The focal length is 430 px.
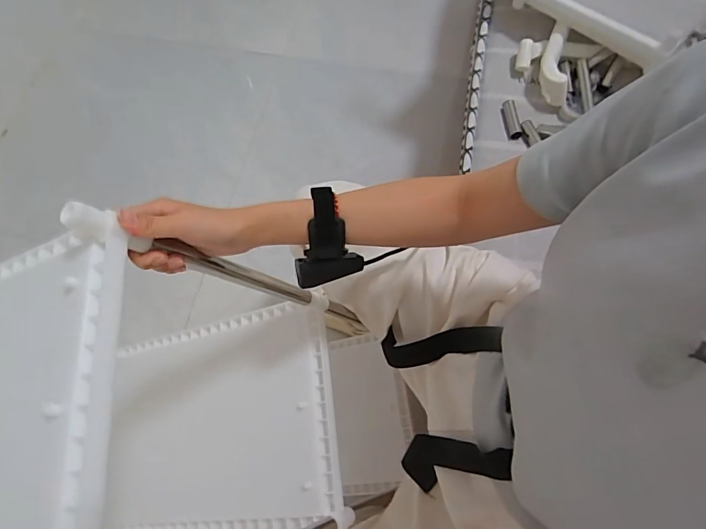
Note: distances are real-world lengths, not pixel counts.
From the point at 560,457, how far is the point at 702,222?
0.517 feet

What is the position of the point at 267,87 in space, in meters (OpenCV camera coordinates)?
(-0.285, -0.588, 1.422)

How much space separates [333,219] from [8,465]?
30.7 centimetres

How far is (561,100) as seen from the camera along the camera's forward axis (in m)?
0.80

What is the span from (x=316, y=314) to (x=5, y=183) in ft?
4.27

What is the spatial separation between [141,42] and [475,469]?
1.55 meters

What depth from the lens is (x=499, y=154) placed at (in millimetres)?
775

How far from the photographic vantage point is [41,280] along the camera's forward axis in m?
0.35

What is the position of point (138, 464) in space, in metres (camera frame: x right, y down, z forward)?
(-0.326, 0.305, 0.651)

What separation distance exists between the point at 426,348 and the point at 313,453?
0.638ft

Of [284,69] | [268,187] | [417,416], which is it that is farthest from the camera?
[284,69]

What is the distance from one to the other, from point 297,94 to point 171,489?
121.9cm

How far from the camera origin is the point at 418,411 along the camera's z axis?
23.54 inches

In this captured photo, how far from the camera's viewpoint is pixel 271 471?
1.786 ft

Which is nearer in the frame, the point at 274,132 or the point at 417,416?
the point at 417,416

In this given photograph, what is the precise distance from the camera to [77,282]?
1.087 ft

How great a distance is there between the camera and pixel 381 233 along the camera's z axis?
1.366 ft

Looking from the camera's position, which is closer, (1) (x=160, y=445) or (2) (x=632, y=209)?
(2) (x=632, y=209)

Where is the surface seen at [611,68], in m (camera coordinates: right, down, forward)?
(0.496, -0.376, 0.820)

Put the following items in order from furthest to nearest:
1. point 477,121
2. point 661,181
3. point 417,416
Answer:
point 477,121, point 417,416, point 661,181

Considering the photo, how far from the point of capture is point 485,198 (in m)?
0.39

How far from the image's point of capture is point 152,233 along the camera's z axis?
35.3cm

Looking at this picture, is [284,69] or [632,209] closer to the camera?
[632,209]
